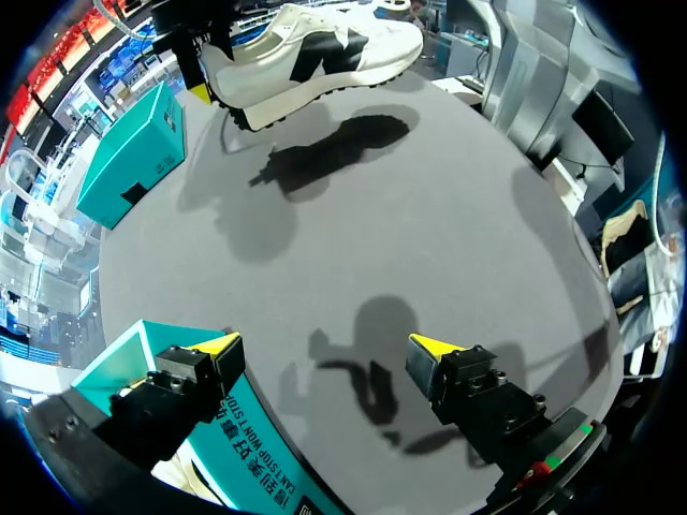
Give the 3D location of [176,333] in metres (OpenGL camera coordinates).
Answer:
(-0.156, -0.074, -0.172)

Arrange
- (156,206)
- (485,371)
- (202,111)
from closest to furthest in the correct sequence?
(485,371), (156,206), (202,111)

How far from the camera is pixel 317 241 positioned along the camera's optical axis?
0.960ft

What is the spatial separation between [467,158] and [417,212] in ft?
0.520

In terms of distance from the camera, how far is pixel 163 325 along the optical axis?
16.0 centimetres

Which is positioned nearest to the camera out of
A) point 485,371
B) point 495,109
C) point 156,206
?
point 485,371

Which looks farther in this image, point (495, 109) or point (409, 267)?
point (495, 109)

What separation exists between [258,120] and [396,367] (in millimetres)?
326

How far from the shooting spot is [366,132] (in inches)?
13.82

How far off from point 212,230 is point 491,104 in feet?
3.055

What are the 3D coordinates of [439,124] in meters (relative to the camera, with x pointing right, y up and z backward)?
(0.194, 0.249, -0.345)

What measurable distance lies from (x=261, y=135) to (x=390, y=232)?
31.2 cm

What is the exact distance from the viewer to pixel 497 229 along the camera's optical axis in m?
0.269

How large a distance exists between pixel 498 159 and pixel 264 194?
41.5 cm

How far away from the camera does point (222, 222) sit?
1.057ft

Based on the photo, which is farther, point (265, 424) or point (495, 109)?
point (495, 109)

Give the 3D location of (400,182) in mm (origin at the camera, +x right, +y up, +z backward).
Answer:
(93, 107, -309)

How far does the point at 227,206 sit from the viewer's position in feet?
1.087

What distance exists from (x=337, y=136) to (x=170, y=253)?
0.355 metres

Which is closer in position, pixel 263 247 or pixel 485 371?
pixel 485 371

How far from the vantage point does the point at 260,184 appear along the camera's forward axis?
0.338 metres

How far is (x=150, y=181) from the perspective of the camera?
372mm

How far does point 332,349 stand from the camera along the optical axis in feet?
0.810
